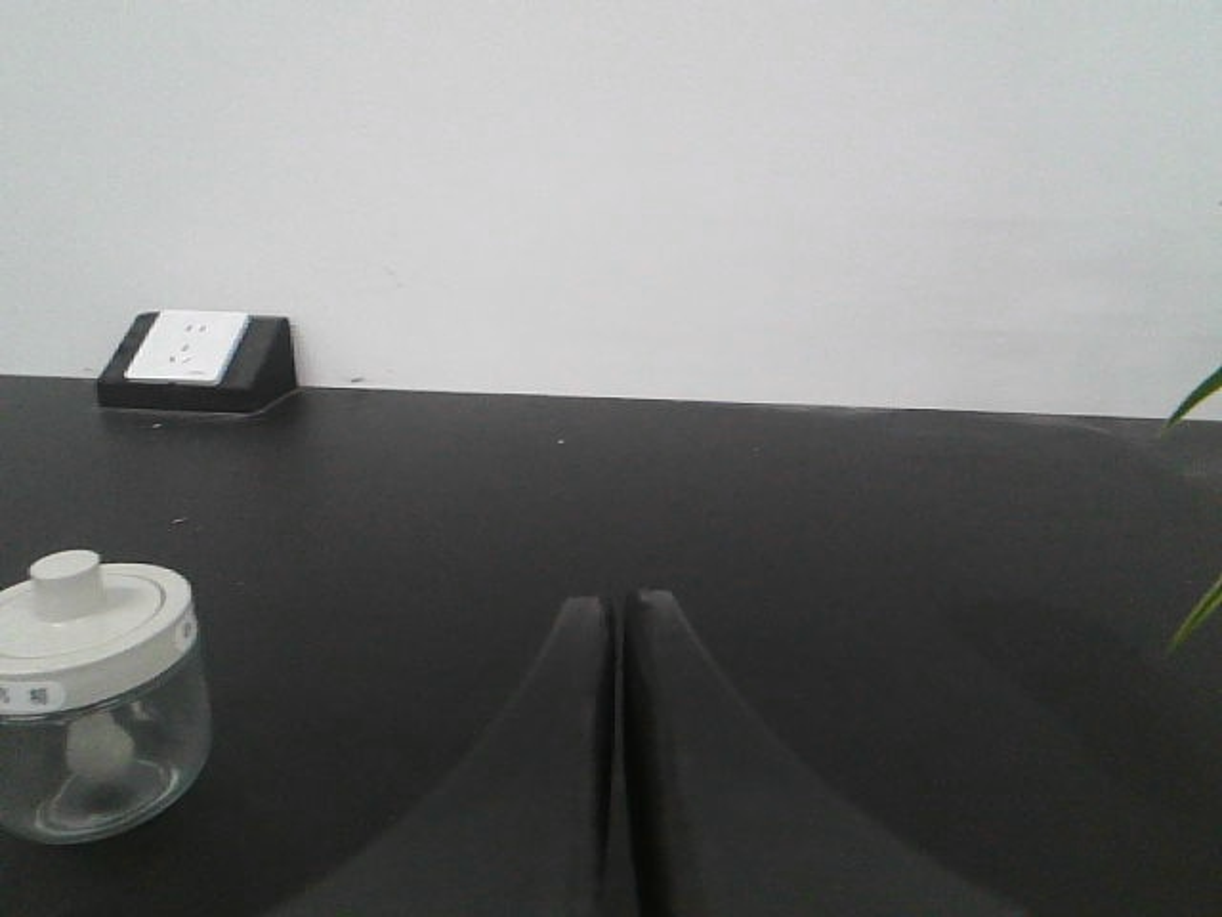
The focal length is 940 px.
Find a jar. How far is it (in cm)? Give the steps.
Pixel: (104, 692)
Opposite edges: (105, 566), (105, 835)
Size in the image = 835 - 566 = 269 px
True size ≈ 10.2 cm
Distance from the camera = focal length × true size / size in the image = 940 × 10.2 / 269 = 35.6 cm
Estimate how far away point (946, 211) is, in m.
0.80
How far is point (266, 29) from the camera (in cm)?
82.0
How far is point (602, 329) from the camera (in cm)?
87.0
